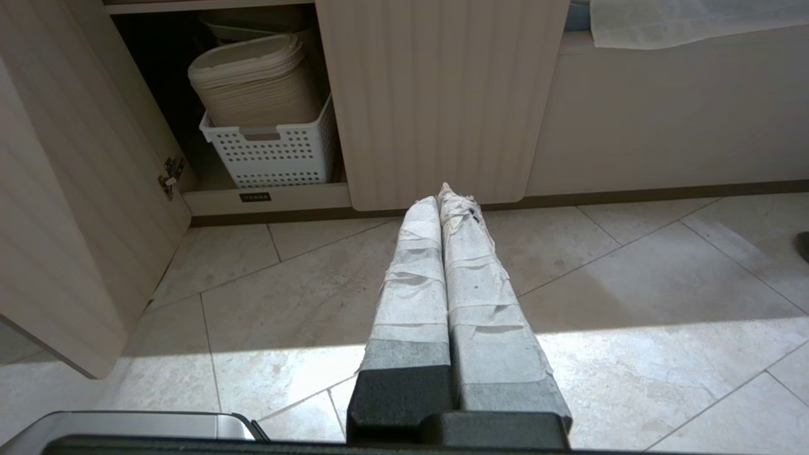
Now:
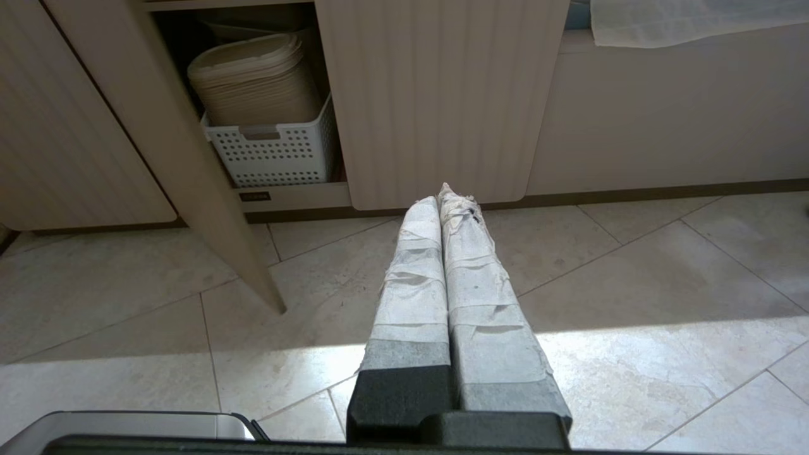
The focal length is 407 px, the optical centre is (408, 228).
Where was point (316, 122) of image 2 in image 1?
[316, 123]
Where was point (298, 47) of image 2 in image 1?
[299, 47]
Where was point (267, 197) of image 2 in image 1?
[267, 198]
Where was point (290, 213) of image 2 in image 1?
[290, 213]
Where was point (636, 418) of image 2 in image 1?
[636, 418]
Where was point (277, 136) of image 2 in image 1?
[277, 137]
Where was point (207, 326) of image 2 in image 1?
[207, 326]
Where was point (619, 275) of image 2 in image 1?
[618, 276]
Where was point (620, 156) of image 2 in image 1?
[620, 157]
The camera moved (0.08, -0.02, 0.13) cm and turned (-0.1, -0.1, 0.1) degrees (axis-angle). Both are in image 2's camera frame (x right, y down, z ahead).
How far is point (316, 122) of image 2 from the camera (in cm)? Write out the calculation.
Match in image 1: (316, 123)
Lens distortion: small
Without the rotation = (316, 123) rotated by (0.1, 0.1, -0.1) degrees = (317, 122)
Shift in x = 317 - 316 = 1 px, too small to triangulate
Depth by eye ≈ 83.5 cm
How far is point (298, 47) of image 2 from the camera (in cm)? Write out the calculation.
Match in image 1: (299, 47)
Lens distortion: small
Without the rotation = (299, 47) rotated by (0.1, 0.1, -0.1) degrees = (299, 46)
Shift in x = 299 - 298 = 1 px, too small to triangulate
Depth by eye ≈ 79.0 cm
